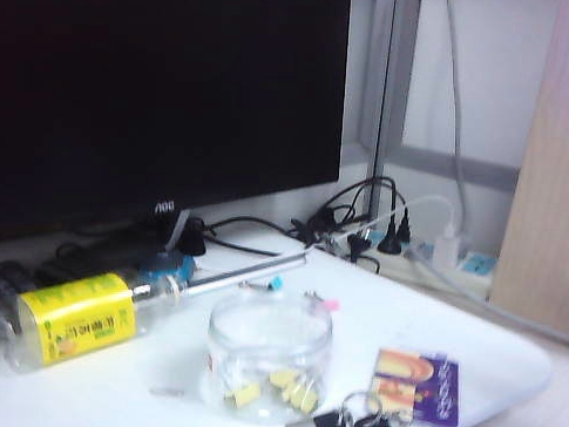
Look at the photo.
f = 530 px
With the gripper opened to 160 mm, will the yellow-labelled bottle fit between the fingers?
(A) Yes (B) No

(A)

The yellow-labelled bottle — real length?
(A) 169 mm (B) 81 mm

(A)

